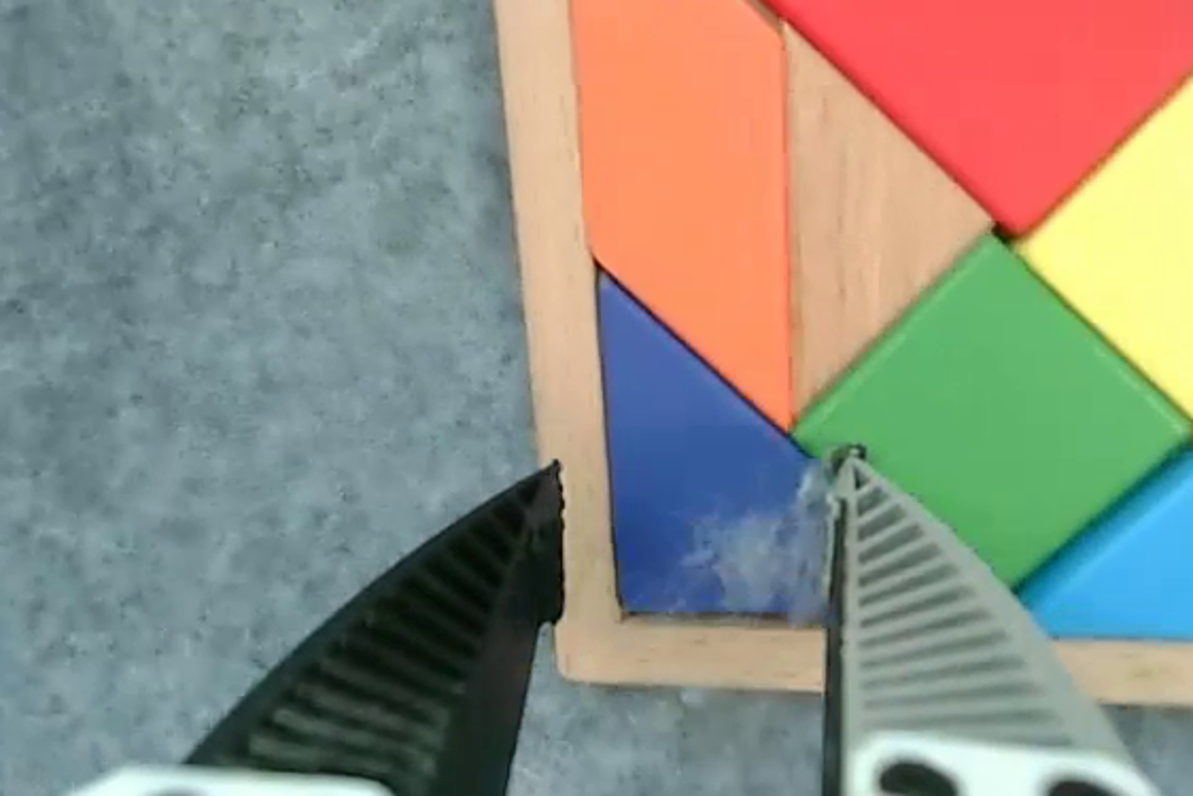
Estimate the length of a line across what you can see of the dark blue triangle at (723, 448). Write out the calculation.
Real size ≈ 2.5 cm
Edges: (608, 455), (797, 444)
Size in pixels = √((797 − 608)² + (455 − 444)²) = 189 px
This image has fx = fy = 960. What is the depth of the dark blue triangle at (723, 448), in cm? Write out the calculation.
Depth = focal length × real size ÷ size in pixels = 960 × 2.5 ÷ 189 = 12.7 cm
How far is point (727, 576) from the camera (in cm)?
13.2
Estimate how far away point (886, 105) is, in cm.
11.2
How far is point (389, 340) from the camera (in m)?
0.139
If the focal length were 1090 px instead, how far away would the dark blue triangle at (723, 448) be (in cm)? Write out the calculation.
Depth = focal length × real size ÷ size in pixels = 1090 × 2.5 ÷ 189 = 14.4 cm
